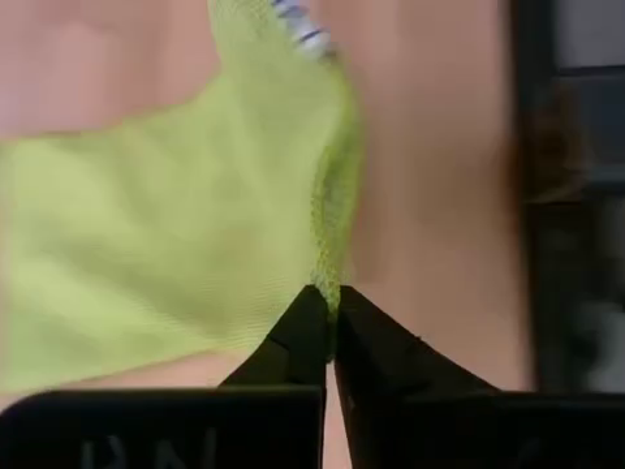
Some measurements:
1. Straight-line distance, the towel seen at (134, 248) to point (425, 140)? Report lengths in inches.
Roughly 6.8in in a straight line.
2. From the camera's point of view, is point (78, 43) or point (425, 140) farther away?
Point (78, 43) sits farther back.
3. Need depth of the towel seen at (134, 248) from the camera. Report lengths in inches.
Roughly 9.4in from the viewpoint.
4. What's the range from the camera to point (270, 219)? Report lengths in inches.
Depth: 8.9in.
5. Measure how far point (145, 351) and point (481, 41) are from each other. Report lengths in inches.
roughly 9.7in
